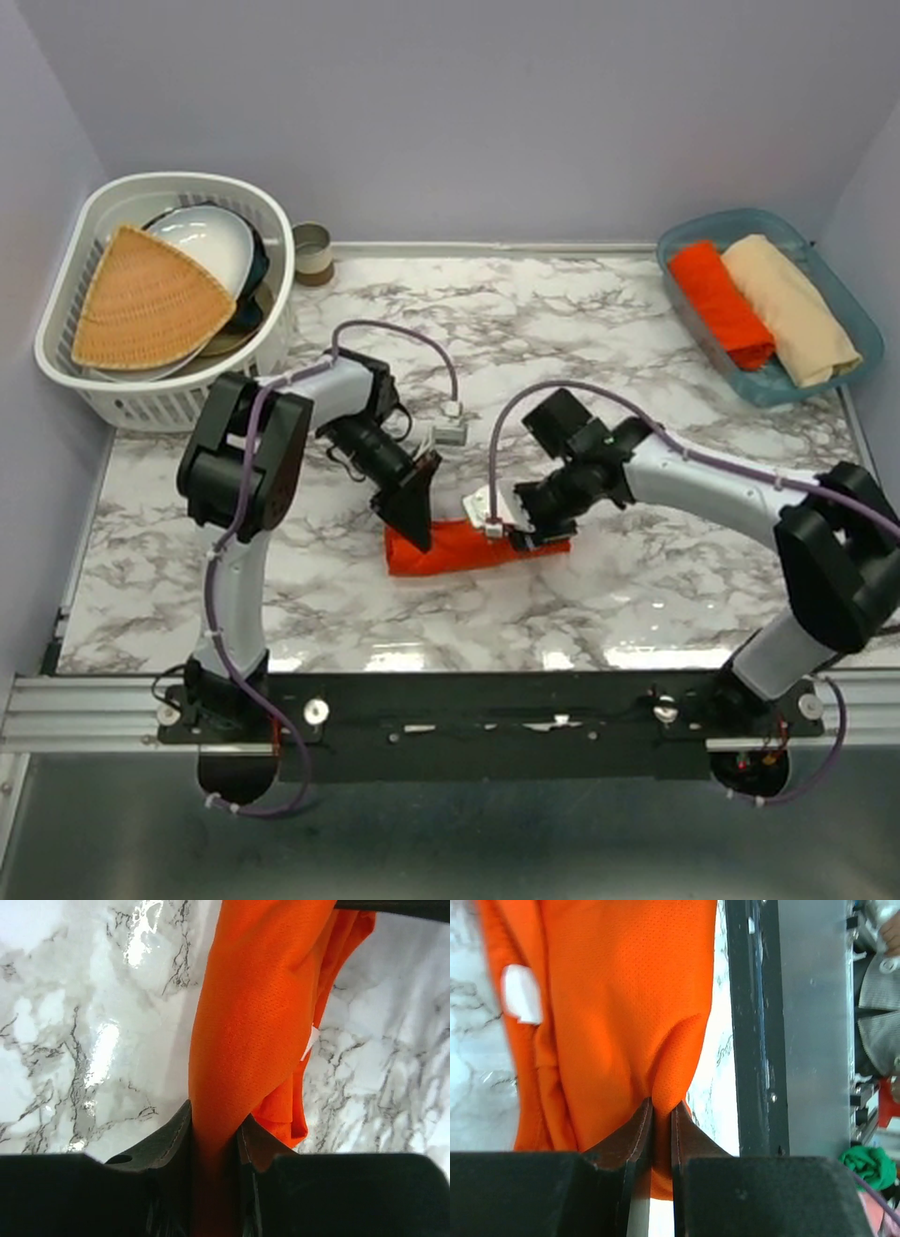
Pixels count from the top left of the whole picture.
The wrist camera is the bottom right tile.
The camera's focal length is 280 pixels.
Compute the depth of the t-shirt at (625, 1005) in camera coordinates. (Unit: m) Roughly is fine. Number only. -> 0.12
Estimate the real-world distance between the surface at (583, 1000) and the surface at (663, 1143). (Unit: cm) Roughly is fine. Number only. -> 7
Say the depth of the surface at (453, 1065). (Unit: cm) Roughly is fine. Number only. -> 12
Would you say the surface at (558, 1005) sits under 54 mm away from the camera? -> no
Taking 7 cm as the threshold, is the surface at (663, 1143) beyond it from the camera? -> yes
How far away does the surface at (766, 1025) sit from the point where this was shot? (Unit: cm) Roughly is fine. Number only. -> 34
